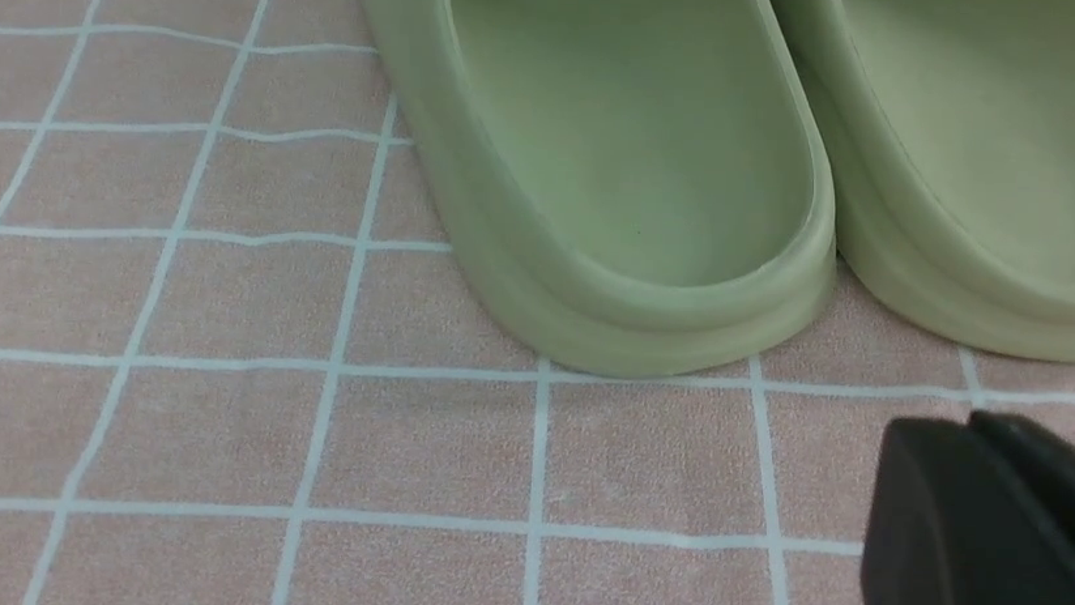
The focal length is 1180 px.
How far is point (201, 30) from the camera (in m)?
0.37
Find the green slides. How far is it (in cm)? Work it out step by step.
Position in the image: (652, 58)
Opposite edges: (408, 122), (774, 15)
Span in pixels = √((774 − 408)² + (122 − 15)²) = 381 px
Physical span ≈ 9.8 cm
Distance from the camera = focal length × physical span / span in pixels = 1180 × 9.8 / 381 = 30.4 cm
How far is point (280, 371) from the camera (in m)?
0.27
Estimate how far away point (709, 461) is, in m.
0.26
